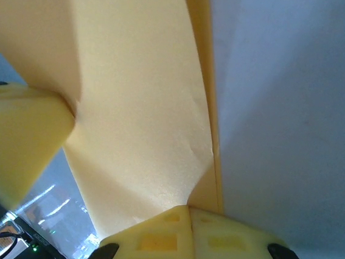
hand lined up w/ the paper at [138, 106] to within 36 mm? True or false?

False.

